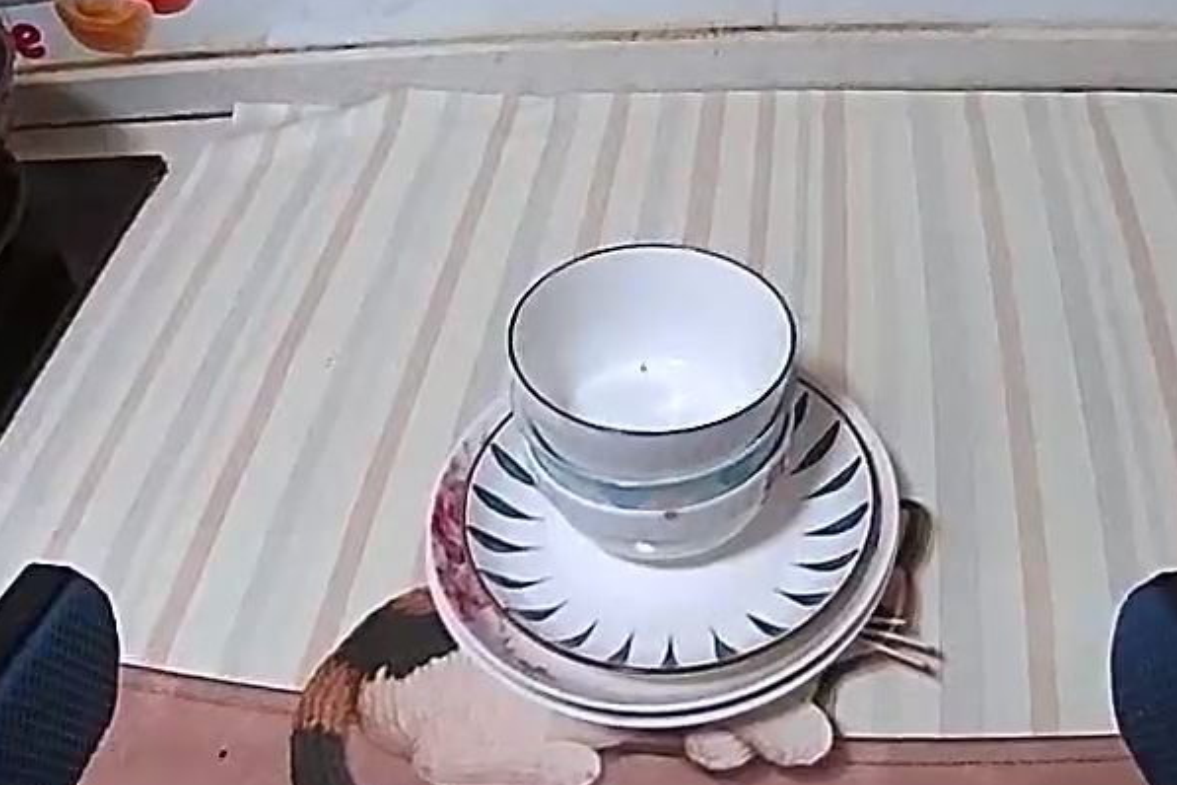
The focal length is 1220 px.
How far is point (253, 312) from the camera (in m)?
0.71
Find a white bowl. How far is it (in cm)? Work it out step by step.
Location: (645, 354)
Edge pixels: (509, 363), (793, 363)
Size in pixels = 793 - 509 = 284 px
Actual size: about 11.4 cm
Distance from the camera = focal length * actual size / size in pixels = 1220 * 11.4 / 284 = 49.0 cm
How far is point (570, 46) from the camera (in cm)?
83.6
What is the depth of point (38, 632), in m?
0.10
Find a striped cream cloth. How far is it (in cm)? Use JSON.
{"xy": [1107, 326], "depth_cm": 62.4}
